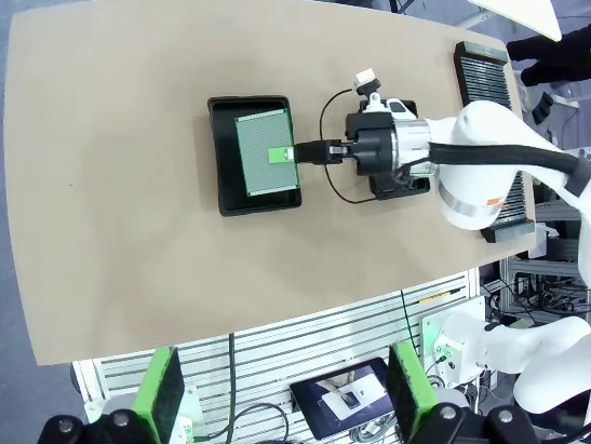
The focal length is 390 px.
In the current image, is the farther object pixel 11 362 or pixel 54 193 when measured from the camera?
pixel 11 362

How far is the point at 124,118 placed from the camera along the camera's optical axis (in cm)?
55.9

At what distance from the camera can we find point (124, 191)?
56.1cm

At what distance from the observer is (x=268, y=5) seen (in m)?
0.654

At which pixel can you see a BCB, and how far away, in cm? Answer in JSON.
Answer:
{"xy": [266, 153], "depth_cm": 56.6}

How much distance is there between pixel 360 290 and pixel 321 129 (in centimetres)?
30.8

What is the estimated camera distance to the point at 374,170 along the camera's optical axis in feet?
1.768

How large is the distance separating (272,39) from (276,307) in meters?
0.480

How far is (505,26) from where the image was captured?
7.878 feet

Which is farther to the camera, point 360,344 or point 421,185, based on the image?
point 360,344

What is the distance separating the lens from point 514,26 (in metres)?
2.455

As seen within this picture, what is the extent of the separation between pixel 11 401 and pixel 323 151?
1.572m

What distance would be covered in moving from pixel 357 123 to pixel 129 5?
438mm

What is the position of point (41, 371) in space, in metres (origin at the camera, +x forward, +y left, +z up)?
(1.212, 0.991, -0.578)

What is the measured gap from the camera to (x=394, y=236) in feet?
2.476

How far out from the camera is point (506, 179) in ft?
1.453

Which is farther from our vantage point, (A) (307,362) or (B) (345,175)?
(A) (307,362)

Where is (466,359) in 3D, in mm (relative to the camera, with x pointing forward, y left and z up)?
(891, -441, -348)
